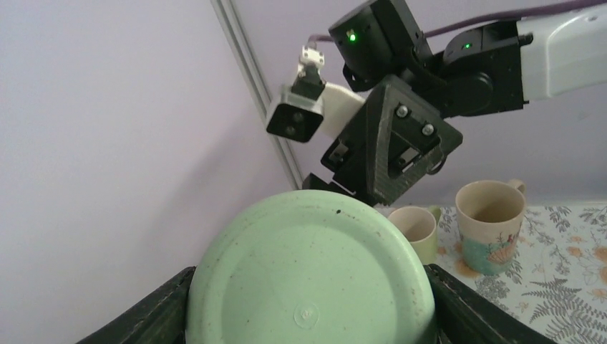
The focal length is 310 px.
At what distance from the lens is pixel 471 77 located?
24.6 centimetres

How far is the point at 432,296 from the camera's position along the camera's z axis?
79 mm

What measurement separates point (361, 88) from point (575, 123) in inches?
18.91

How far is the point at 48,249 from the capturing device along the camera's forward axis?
1.023 ft

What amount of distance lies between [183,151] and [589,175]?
739mm

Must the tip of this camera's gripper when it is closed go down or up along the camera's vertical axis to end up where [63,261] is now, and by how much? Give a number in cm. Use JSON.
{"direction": "down", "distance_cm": 6.0}

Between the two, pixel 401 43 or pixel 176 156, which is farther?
pixel 176 156

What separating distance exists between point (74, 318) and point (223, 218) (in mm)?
261

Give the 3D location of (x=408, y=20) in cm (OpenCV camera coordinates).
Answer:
(8.8, -12.7, 26.1)

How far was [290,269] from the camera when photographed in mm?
77

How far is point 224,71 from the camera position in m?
0.579

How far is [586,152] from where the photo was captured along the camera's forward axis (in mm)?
560

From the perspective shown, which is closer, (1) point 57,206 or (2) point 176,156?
(1) point 57,206

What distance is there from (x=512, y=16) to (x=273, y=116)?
21.4 cm

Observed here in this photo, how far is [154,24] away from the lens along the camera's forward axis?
1.454 feet

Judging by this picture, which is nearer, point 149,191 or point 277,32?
point 149,191

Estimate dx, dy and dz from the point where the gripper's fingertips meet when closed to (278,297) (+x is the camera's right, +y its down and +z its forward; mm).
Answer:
(-8, -4, -20)

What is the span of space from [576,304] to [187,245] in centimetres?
57.8

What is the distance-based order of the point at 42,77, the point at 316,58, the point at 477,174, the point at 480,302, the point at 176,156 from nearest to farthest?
the point at 480,302 → the point at 316,58 → the point at 42,77 → the point at 176,156 → the point at 477,174

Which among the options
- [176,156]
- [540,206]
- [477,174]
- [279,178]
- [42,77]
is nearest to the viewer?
[42,77]

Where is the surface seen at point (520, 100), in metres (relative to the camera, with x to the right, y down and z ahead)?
(0.174, -0.057, 0.248)

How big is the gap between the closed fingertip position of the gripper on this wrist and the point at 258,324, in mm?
25

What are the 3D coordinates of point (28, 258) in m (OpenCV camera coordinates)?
(-0.268, 0.084, 0.297)

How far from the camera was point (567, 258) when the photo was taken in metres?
0.493

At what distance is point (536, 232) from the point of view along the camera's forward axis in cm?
54.4

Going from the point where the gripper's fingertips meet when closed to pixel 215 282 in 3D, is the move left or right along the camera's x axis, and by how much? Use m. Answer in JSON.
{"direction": "left", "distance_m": 0.024}

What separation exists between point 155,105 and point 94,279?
9.28 inches
